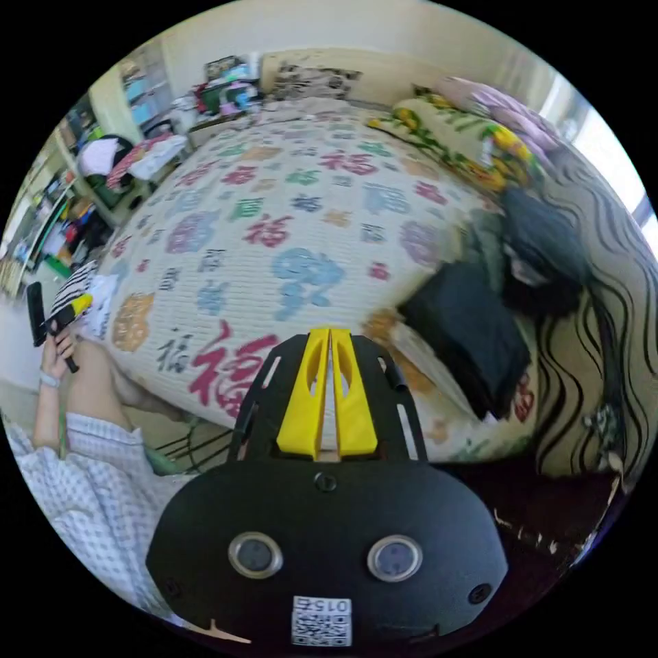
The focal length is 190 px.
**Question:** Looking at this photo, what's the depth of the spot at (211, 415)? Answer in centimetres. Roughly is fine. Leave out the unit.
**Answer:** 33

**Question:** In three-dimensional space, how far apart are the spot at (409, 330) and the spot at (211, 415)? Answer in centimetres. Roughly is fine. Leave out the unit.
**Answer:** 44

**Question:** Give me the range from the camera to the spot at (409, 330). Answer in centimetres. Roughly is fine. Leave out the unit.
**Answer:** 35

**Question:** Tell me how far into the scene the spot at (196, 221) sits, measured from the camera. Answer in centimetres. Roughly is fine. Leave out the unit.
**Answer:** 46

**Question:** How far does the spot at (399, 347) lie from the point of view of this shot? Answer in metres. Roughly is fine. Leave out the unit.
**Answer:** 0.37

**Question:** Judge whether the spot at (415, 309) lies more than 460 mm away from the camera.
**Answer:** No

